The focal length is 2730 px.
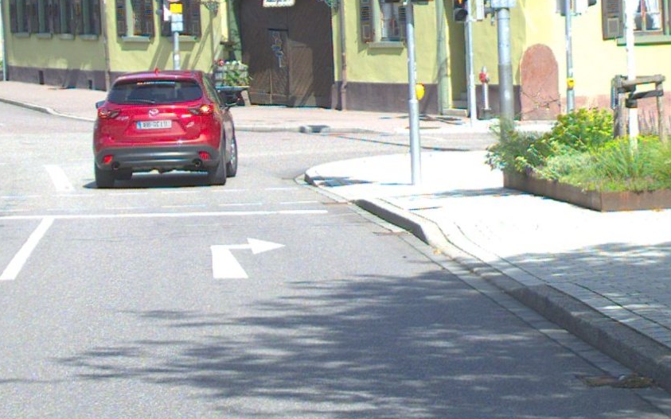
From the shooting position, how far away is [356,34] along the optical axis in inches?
2697

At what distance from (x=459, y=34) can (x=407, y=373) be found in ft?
165

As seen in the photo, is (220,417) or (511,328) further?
(511,328)

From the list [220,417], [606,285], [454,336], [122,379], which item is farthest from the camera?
[606,285]

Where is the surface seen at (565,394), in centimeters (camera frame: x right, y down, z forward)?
(110, 88, 1315)

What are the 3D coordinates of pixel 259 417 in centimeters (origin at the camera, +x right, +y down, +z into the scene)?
(-34, 94, 1240)

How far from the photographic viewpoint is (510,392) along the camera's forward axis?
1328cm

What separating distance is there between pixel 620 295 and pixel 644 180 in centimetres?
866

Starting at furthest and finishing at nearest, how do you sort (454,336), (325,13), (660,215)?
(325,13), (660,215), (454,336)

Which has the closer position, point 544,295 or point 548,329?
point 548,329

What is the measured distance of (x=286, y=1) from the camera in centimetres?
7100

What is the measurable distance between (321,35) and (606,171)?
43711 millimetres

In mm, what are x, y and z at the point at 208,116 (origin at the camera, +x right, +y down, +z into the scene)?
(-1773, -1289, 37890)

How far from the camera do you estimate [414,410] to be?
41.1 feet

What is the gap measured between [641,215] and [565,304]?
7.21 meters

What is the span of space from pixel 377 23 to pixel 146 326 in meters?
49.9

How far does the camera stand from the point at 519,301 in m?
18.3

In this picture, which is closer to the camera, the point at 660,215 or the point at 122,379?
the point at 122,379

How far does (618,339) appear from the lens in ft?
49.8

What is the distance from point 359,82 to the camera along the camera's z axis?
67.0 meters

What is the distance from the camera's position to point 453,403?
42.0 ft

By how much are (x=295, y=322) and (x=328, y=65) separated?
172 feet

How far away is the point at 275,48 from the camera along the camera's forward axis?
70.9m
